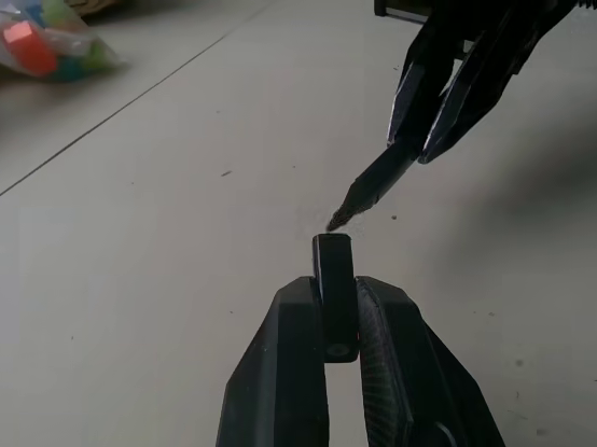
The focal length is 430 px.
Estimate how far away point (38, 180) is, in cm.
21.6
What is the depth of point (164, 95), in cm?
28.5
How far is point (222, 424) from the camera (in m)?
0.063
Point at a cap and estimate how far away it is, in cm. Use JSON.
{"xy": [335, 282], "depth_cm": 9.6}
